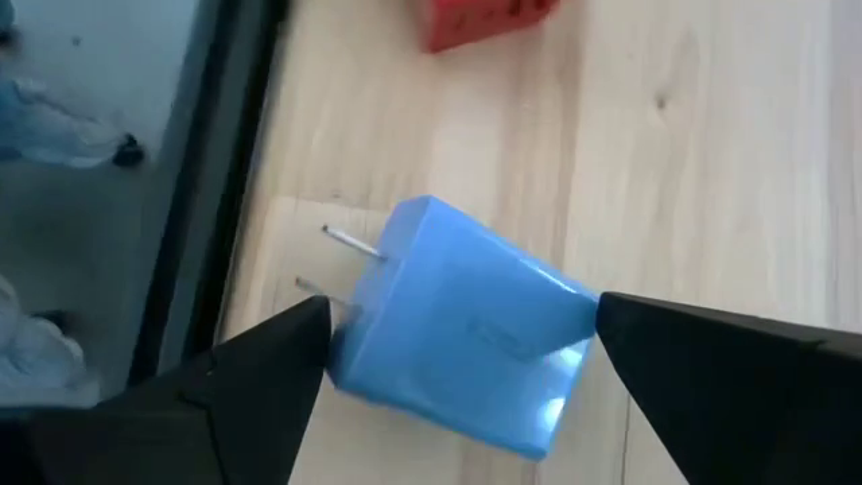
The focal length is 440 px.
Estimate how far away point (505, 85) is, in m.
0.144
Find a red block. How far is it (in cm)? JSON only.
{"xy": [462, 20], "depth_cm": 13.1}
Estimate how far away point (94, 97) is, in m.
0.128
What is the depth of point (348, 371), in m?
0.093
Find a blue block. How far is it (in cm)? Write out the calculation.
Pixel: (462, 341)
Endpoints: (430, 420), (503, 240)
Size in the image = √((503 - 430)² + (420 - 240)²) = 194 px
Real size ≈ 4.4 cm
Depth = focal length · real size / size in the image = 440 · 4.4 / 194 = 10.0 cm
